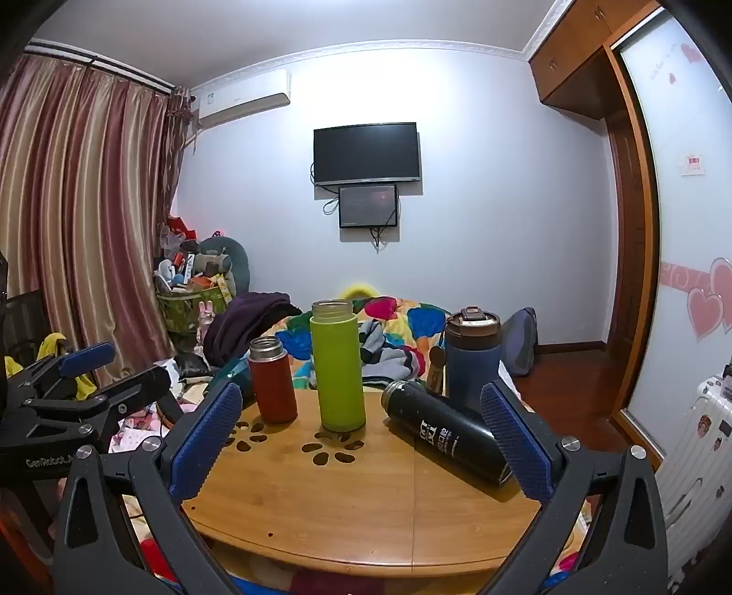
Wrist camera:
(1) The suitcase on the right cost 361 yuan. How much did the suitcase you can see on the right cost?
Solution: The suitcase cost 361 yuan.
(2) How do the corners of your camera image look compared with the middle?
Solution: Darkened
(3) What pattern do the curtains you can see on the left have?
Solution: Vertical stripes
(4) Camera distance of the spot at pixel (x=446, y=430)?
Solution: around 28.4 centimeters
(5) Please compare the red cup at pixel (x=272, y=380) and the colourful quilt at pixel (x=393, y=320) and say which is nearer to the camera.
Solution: the red cup
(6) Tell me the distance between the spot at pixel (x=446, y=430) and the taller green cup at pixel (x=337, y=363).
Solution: around 15.7 centimeters
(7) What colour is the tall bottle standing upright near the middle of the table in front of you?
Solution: Lime green
